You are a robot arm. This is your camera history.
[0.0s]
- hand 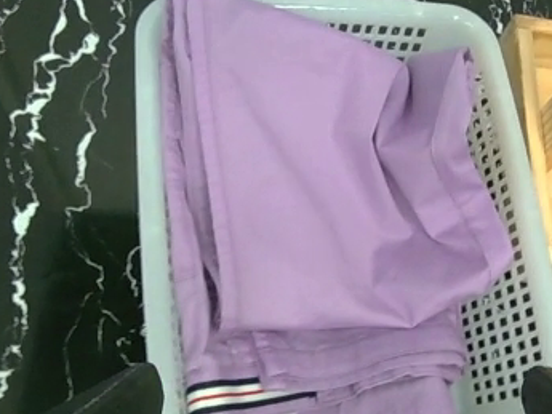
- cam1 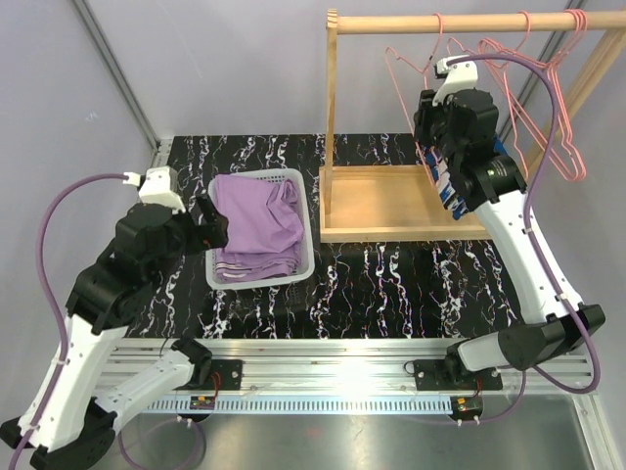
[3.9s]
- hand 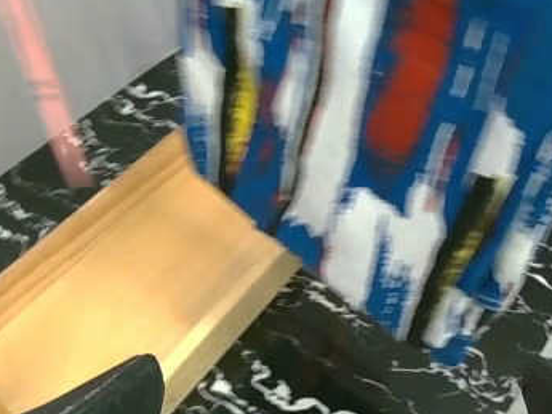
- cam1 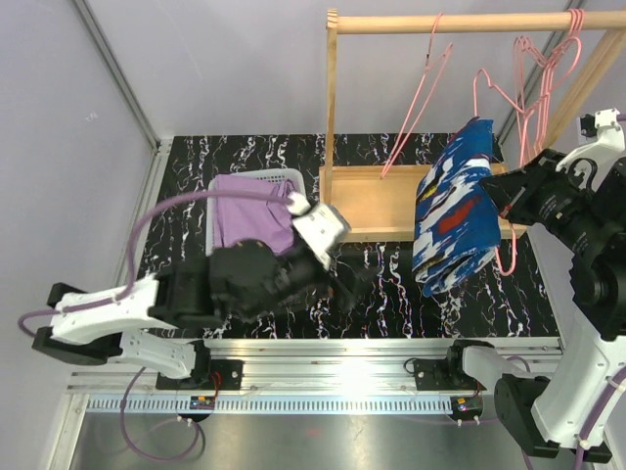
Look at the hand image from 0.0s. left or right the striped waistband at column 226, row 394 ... Left
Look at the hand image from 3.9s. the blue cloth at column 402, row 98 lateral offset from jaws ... Right: 0.9 inches
